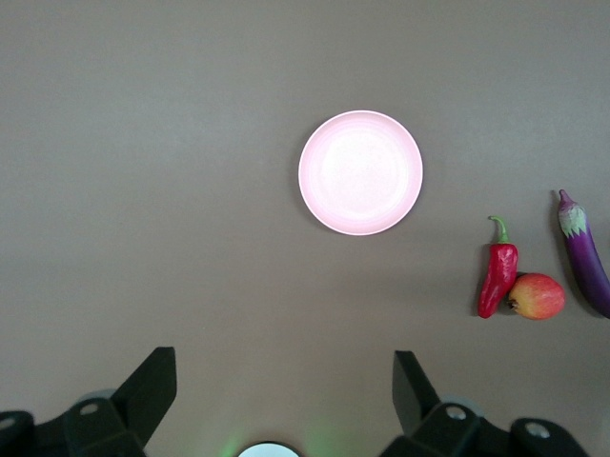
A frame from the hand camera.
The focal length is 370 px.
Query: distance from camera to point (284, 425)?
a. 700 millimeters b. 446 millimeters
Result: a. 700 millimeters
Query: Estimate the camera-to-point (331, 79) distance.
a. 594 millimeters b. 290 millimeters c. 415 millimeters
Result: a. 594 millimeters
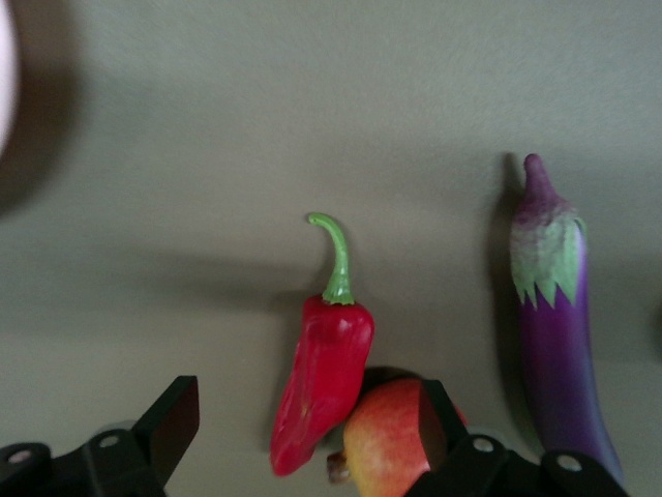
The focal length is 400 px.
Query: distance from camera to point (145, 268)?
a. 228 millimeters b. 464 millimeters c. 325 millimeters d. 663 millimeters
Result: a. 228 millimeters
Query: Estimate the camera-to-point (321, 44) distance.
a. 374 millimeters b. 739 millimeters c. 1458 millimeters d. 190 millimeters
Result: d. 190 millimeters
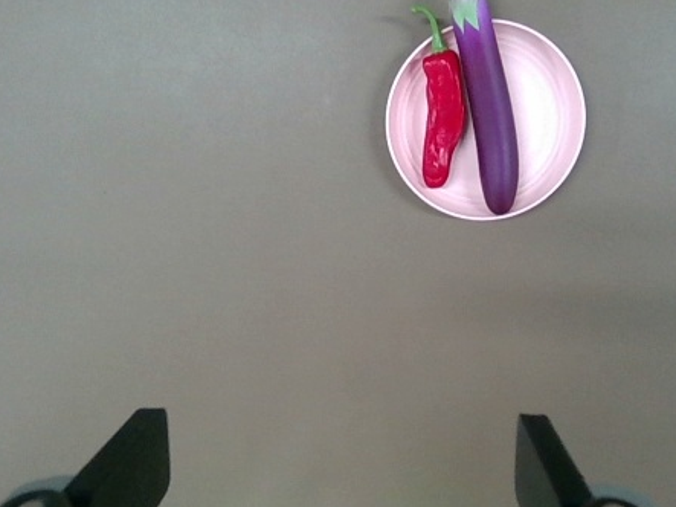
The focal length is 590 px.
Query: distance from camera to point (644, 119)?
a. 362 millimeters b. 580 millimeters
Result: b. 580 millimeters
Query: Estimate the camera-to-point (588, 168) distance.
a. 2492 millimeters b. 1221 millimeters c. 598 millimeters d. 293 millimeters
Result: c. 598 millimeters
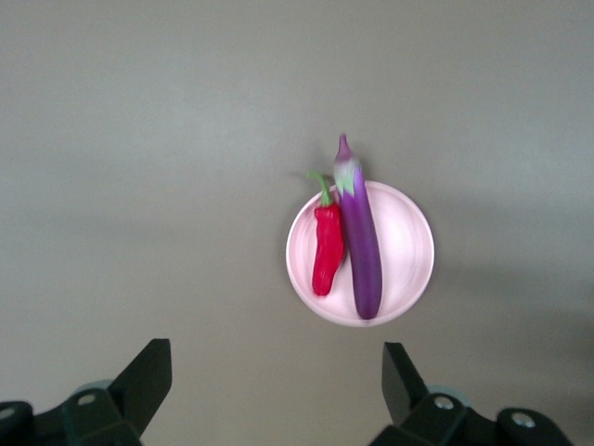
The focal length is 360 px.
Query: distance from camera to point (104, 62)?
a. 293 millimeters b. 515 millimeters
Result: b. 515 millimeters
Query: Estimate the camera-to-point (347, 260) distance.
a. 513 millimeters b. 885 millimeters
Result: a. 513 millimeters
